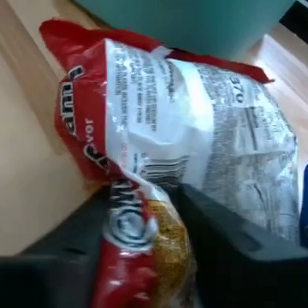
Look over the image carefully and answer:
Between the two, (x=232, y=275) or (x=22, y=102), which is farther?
(x=22, y=102)

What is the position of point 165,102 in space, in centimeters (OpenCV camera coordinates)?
(0.4, -1.7, 9.4)

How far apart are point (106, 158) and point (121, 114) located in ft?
0.049

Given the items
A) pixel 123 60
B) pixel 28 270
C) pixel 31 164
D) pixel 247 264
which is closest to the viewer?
pixel 28 270

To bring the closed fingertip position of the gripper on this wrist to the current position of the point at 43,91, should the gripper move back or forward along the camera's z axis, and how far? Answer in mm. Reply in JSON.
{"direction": "forward", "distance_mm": 24}

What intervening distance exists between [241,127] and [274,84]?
0.294 feet

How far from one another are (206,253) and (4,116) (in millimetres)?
103

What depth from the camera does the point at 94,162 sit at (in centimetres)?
9.2

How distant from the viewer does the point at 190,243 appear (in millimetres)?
88

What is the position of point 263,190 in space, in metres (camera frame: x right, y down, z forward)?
(0.037, 0.012, 0.099)

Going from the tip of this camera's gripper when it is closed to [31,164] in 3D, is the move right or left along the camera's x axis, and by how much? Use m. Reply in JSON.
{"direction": "left", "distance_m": 0.051}

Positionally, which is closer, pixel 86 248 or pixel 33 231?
pixel 86 248

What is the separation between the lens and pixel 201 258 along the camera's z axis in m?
0.083

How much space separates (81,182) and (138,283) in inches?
2.14

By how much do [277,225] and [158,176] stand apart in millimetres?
42

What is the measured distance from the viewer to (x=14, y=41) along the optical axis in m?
0.146

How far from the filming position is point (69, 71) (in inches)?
3.64

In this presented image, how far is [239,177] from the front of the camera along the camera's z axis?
0.325 feet

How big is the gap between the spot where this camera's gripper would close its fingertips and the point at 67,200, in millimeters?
35

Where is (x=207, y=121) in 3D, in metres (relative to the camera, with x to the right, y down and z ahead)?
(0.018, -0.011, 0.098)

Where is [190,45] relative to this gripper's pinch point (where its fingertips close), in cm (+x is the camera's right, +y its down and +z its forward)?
(1.9, -7.4, 3.7)

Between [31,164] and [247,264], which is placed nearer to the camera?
[247,264]

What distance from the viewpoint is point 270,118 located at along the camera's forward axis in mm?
108

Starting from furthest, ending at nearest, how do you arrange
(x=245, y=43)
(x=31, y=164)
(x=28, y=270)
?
(x=245, y=43) > (x=31, y=164) > (x=28, y=270)

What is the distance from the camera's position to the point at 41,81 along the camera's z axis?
0.448ft

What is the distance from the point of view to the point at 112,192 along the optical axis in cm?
8.5

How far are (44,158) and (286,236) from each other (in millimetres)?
95
